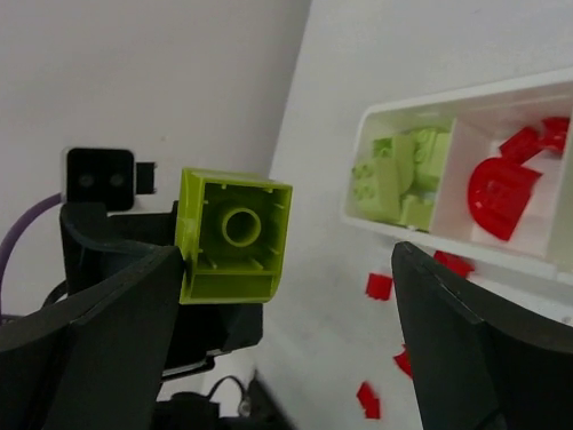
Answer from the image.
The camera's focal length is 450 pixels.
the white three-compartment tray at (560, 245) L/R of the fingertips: Right.
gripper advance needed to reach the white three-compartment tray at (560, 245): 43 mm.
